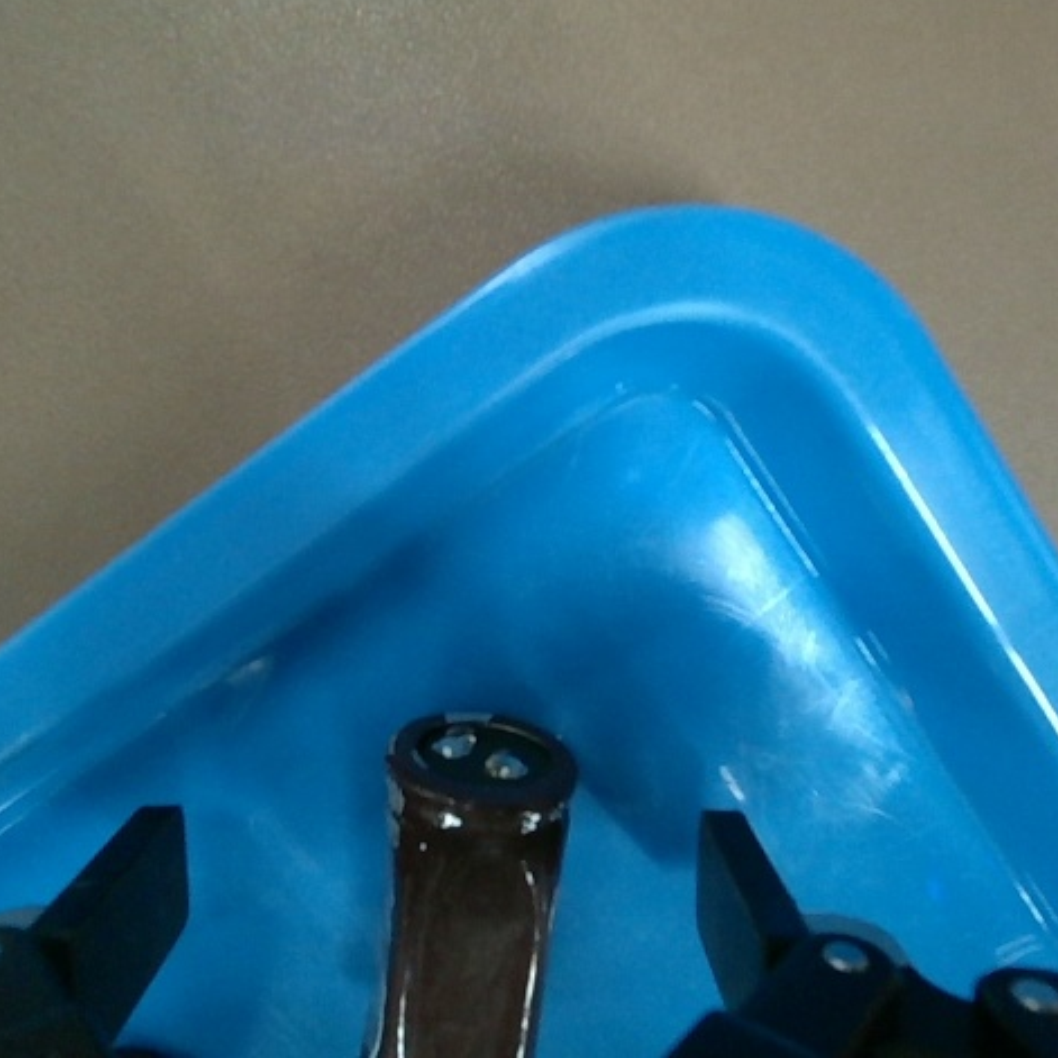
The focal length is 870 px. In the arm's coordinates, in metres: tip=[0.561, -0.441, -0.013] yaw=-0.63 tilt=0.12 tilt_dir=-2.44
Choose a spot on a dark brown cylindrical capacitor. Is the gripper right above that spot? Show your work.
Dark brown cylindrical capacitor: at (481, 782)
Spot straight below the gripper: (442, 857)
Offset right in the picture: about 0.010 m
Offset up in the picture: about 0.032 m
Picture right, in the arm's axes = (cos(yaw), sin(yaw)) = (cos(-0.63), sin(-0.63)) = (0.808, -0.589)
Picture up, in the arm's axes = (-sin(yaw), cos(yaw)) = (0.589, 0.808)
Move = offset right * picture right + offset up * picture up = 0.010 * (0.808, -0.589) + 0.032 * (0.589, 0.808) = (0.027, 0.020) m
Goal = tip + move = (0.561, -0.441) + (0.027, 0.020) = (0.588, -0.421) m
Distance to move = sqrt(0.027^2 + 0.020^2) = 0.034 m
Lined up (within 0.02 m)? 0.034 >= 0.02, so no
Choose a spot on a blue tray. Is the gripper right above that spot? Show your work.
Blue tray: at (677, 506)
Spot straight below the gripper: (442, 857)
Offset right in the picture: about 0.041 m
Offset up in the picture: about 0.068 m
Picture right, in the arm's axes = (cos(yaw), sin(yaw)) = (cos(-0.63), sin(-0.63)) = (0.808, -0.589)
Picture up, in the arm's axes = (-sin(yaw), cos(yaw)) = (0.589, 0.808)
Move = offset right * picture right + offset up * picture up = 0.041 * (0.808, -0.589) + 0.068 * (0.589, 0.808) = (0.073, 0.031) m
Goal = tip + move = (0.561, -0.441) + (0.073, 0.031) = (0.634, -0.410) m
Distance to move = sqrt(0.073^2 + 0.031^2) = 0.079 m
Lined up (within 0.02 m)? 0.079 >= 0.02, so no
